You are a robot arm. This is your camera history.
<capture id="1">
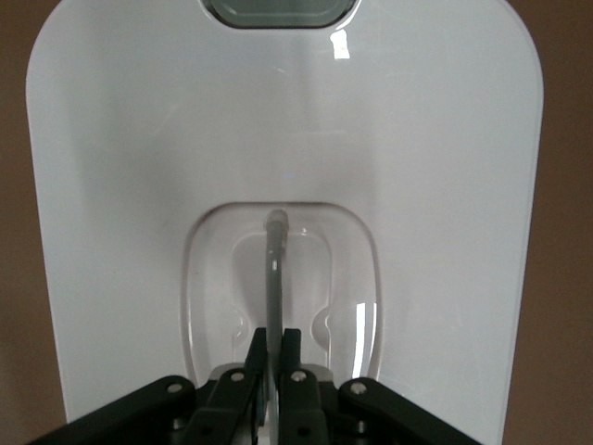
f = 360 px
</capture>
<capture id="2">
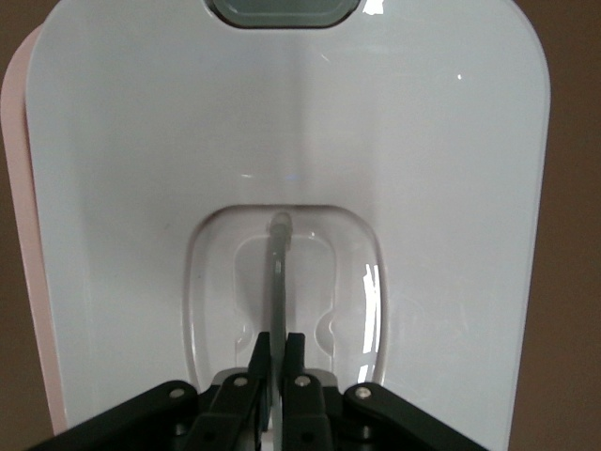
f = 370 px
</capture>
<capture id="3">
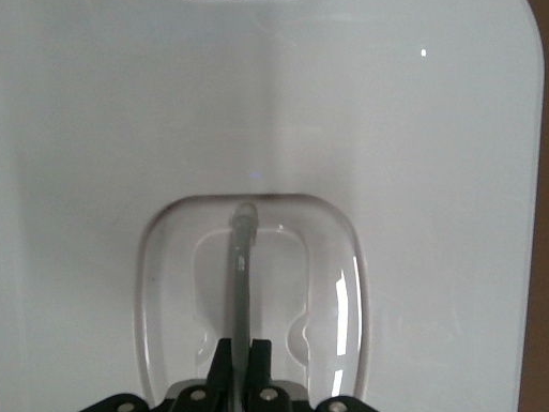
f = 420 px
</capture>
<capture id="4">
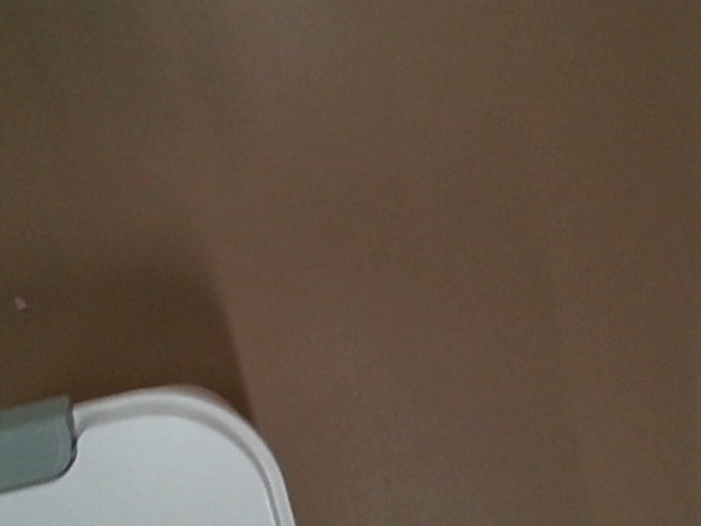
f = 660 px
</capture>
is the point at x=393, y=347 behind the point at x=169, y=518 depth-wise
yes

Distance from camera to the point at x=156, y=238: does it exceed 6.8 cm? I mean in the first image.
yes

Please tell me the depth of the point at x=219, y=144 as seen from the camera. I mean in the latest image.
44.0 cm

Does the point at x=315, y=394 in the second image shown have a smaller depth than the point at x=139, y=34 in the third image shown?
yes

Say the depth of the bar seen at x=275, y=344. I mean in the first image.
14.6 cm

